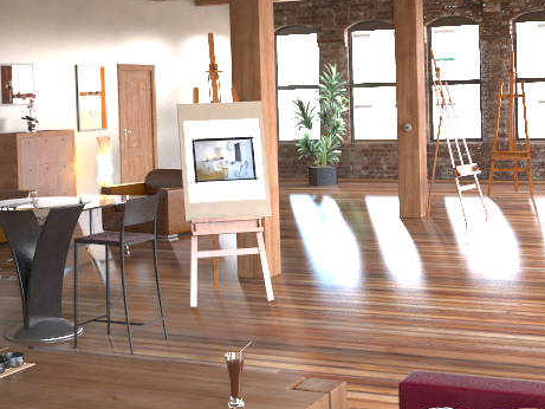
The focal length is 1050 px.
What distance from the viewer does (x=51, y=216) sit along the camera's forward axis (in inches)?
278

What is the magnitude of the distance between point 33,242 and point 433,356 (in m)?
2.90

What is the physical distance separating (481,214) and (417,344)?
270 inches

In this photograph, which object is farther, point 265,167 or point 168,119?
point 168,119

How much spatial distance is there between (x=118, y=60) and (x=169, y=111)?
5.31ft

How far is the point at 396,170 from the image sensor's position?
60.2 feet

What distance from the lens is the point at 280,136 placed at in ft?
63.7

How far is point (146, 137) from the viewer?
16.3 meters

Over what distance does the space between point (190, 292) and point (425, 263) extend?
8.74 ft

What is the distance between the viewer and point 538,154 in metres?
17.2

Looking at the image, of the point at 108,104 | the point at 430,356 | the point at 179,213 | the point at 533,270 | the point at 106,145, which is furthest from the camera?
the point at 108,104

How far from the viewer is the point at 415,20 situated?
12.9 m

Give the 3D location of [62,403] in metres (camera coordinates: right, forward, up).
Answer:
(-0.75, 3.80, -0.71)

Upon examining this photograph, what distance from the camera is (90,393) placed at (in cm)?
392

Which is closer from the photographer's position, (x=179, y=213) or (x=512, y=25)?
(x=179, y=213)

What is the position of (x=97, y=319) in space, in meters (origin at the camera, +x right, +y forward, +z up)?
(-1.17, 7.08, -0.76)

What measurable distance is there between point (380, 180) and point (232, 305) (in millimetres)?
10601

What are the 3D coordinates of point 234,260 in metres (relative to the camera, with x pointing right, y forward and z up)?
(-0.37, 10.30, -0.54)

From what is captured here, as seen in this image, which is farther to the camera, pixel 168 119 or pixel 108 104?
pixel 168 119

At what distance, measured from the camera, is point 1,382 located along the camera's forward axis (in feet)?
13.5

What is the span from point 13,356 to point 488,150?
555 inches

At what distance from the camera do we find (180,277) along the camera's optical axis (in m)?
9.47

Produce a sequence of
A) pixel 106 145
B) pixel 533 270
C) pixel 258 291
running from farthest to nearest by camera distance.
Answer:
pixel 106 145 > pixel 533 270 > pixel 258 291
